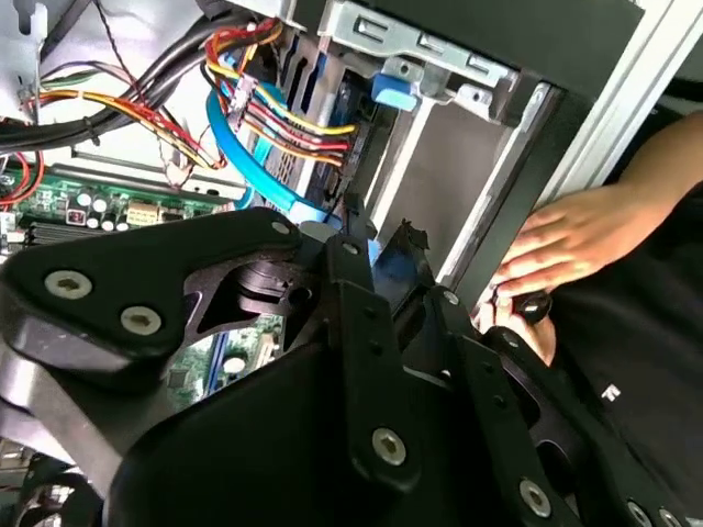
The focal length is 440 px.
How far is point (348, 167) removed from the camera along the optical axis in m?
0.177

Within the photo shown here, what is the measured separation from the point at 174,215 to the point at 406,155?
0.646 feet

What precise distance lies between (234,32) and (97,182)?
17.9 centimetres

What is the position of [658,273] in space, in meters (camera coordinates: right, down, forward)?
(0.379, 0.016, 0.528)

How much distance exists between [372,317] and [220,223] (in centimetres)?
4.1

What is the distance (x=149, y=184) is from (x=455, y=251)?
0.220 meters

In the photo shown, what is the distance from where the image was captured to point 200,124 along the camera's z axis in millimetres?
295

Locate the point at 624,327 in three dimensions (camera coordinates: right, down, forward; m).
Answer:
(0.345, 0.084, 0.542)

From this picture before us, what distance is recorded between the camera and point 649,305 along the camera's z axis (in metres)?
0.527

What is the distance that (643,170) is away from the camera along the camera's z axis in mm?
459

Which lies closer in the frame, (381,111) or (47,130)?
(381,111)

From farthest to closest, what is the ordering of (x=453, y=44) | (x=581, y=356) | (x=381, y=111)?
1. (x=581, y=356)
2. (x=381, y=111)
3. (x=453, y=44)

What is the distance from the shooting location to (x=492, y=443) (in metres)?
0.073

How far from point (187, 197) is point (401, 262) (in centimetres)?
22.6

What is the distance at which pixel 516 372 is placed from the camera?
0.110 meters

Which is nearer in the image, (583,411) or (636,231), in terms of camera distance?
(583,411)

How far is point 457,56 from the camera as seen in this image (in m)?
0.160

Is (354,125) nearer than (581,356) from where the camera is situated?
Yes

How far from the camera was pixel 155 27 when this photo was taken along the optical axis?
261 mm

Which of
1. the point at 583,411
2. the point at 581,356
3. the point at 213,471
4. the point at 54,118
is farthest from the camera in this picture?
the point at 581,356

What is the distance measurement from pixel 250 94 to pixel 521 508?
143 millimetres

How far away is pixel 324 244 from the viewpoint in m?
0.121

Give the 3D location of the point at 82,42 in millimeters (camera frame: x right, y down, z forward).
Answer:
(-156, -128, 252)
